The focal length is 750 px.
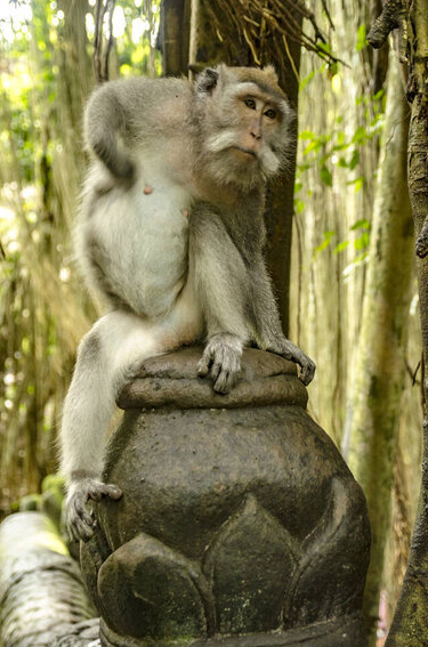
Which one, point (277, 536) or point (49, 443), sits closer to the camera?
point (277, 536)

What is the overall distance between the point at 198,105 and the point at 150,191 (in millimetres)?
344

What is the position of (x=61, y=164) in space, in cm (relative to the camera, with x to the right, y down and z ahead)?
(-94, -97, 460)

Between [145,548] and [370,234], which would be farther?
[370,234]

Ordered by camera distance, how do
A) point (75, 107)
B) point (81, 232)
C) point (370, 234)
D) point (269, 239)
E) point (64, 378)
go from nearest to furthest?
point (81, 232), point (269, 239), point (370, 234), point (75, 107), point (64, 378)

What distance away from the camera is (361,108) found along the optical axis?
397 centimetres

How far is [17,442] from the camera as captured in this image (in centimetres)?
651

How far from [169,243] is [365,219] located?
1.78 metres

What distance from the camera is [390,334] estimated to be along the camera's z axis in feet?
10.4

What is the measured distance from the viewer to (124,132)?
2.40 meters

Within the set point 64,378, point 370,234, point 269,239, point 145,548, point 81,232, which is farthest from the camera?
point 64,378

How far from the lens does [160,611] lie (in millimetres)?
1728

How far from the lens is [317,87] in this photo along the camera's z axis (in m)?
4.13

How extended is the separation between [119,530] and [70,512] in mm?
318

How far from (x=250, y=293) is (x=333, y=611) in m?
1.05

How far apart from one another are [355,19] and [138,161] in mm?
1926

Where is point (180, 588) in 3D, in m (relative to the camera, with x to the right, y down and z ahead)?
(-0.08, 0.60, 1.71)

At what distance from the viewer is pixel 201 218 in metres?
2.27

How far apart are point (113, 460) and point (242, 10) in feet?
5.44

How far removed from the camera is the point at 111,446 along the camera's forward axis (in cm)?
204

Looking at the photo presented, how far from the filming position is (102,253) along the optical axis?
242 cm

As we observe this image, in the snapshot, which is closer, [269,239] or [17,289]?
[269,239]

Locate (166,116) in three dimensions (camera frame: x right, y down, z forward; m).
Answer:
(-0.16, -0.67, 2.43)
